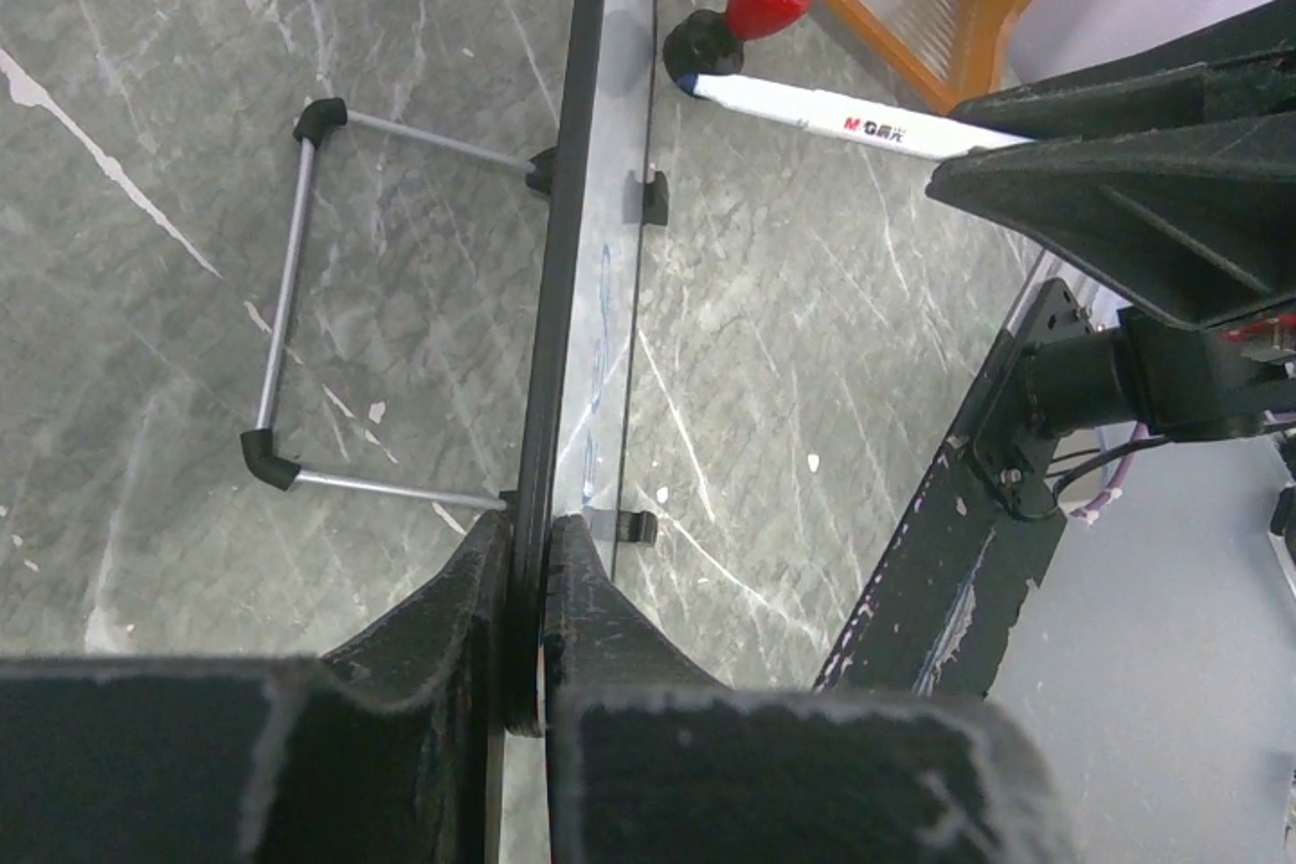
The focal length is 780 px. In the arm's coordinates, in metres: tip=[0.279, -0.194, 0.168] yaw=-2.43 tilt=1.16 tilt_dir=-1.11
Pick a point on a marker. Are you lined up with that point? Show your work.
Marker: at (884, 126)
Going straight down, the gripper lands at: (335, 562)
Offset right in the picture ≈ 0.080 m
Offset up in the picture ≈ 0.099 m
Picture right, in the arm's axes = (cos(yaw), sin(yaw)) = (cos(-2.43), sin(-2.43)) = (-0.757, -0.653)
Picture up, in the arm's axes = (-sin(yaw), cos(yaw)) = (0.653, -0.757)
Move = offset right · picture right + offset up · picture up = 0.080 · (-0.757, -0.653) + 0.099 · (0.653, -0.757) = (0.004, -0.127) m
Goal = tip + move = (0.279, -0.194) + (0.004, -0.127) = (0.283, -0.321) m
Distance to move = √(0.004² + (-0.127)²) = 0.127 m
Lined up (within 0.02 m)? 0.127 ≥ 0.02, so no
